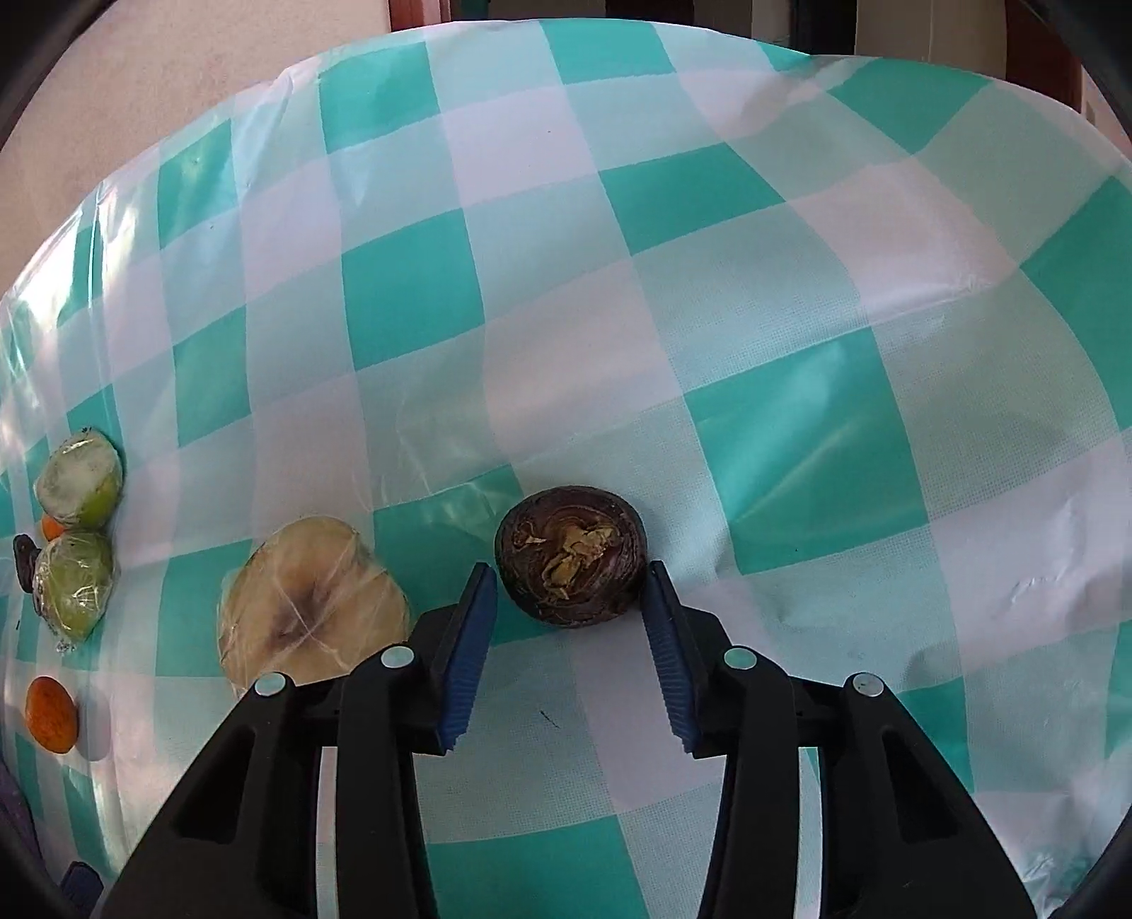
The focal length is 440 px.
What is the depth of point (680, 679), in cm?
7.6
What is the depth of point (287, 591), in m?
0.099
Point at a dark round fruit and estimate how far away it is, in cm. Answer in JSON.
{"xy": [572, 547], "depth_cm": 10.6}
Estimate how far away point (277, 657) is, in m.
0.087
